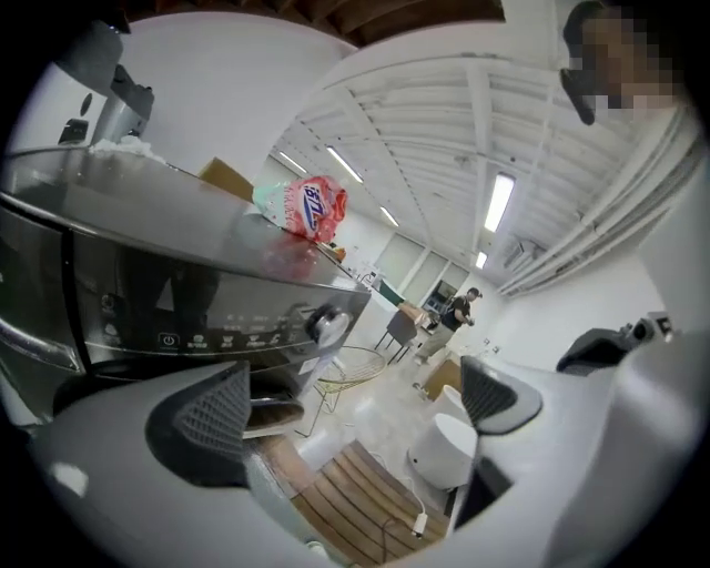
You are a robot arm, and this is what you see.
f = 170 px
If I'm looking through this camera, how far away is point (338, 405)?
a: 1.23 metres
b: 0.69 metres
a
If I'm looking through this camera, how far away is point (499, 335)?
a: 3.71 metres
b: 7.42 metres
a
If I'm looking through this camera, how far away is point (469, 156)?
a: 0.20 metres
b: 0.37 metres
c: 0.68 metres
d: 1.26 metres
d
